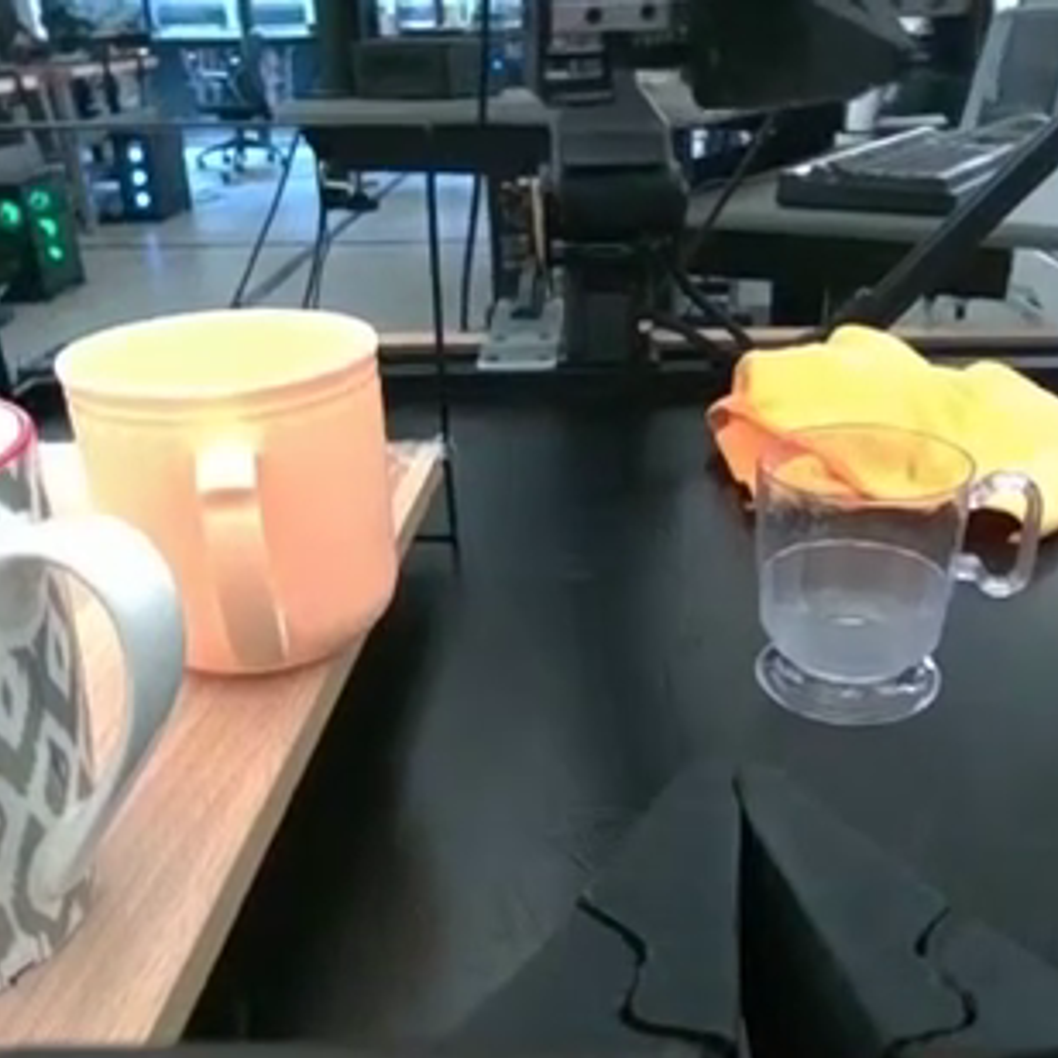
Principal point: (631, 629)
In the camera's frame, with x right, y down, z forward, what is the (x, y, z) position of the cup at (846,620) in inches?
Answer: [3.0, -0.2, 15.3]
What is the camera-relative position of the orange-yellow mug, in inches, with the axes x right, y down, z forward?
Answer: [-3.9, -2.2, 10.8]
